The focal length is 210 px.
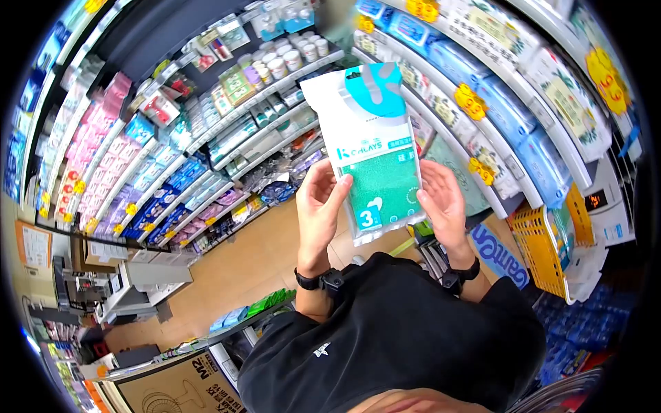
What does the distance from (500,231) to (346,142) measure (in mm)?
846

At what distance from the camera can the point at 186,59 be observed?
0.488m

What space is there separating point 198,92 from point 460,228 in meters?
1.223

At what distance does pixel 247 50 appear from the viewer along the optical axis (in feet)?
2.564

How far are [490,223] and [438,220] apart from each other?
674 millimetres

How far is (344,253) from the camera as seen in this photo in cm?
165.9

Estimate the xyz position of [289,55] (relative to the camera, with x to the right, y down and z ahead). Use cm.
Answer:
(-16.2, -66.1, 75.7)

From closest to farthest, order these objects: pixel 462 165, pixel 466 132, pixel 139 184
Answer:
pixel 466 132 < pixel 462 165 < pixel 139 184

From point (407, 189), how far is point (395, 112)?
4.81 inches

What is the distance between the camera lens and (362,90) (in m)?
0.255

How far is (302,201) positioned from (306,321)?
23.7cm

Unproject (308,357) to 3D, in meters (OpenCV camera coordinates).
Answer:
(-0.025, 0.215, 0.246)

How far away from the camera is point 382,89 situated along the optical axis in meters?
0.254

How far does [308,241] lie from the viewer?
31.3 cm

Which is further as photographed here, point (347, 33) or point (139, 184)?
point (347, 33)

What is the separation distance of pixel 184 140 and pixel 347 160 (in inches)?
35.43

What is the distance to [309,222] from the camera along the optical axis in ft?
1.000

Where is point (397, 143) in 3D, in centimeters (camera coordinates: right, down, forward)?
(10.3, -9.0, 28.6)

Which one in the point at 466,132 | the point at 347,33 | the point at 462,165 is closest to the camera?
the point at 466,132

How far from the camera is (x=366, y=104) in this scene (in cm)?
26.1

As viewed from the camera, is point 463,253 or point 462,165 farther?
point 462,165

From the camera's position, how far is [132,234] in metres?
1.036

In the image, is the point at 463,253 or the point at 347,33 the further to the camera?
the point at 347,33
